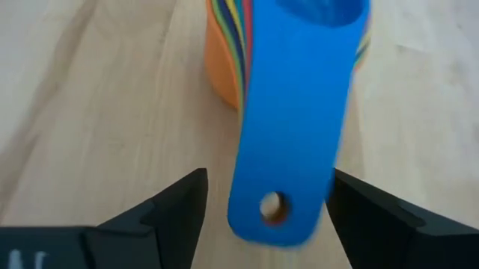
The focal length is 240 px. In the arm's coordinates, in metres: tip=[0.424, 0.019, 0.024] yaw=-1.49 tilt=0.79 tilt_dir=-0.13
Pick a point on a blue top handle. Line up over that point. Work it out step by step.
Blue top handle: pixel (288, 142)
Spot straight below the gripper: (264, 177)
Offset right in the image ≈ -0.004 m
Offset up in the image ≈ 0.000 m
Image right, in the arm's axes = (cos(yaw), sin(yaw)) = (cos(-1.49), sin(-1.49)) = (0.081, -0.997)
Image up, in the arm's axes = (-sin(yaw), cos(yaw)) = (0.997, 0.081)
Move = offset right × image right + offset up × image up = -0.004 × (0.081, -0.997) + 0.000 × (0.997, 0.081) = (0.000, 0.004) m
Target = tip + move = (0.424, 0.019) + (0.000, 0.004) = (0.424, 0.023) m
Length of the move = √(0.000² + 0.004²) = 0.004 m
Already lined up (within 0.02 m)? 0.004 < 0.02, so yes
